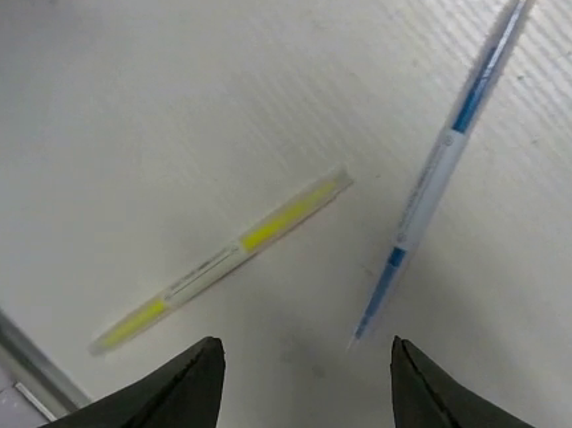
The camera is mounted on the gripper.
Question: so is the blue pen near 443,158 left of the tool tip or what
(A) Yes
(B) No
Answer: B

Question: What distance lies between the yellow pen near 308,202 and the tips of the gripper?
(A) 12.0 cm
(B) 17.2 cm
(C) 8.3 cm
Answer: C

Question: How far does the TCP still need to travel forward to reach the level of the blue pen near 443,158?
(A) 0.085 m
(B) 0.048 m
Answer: A

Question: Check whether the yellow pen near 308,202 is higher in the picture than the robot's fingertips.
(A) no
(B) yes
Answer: B

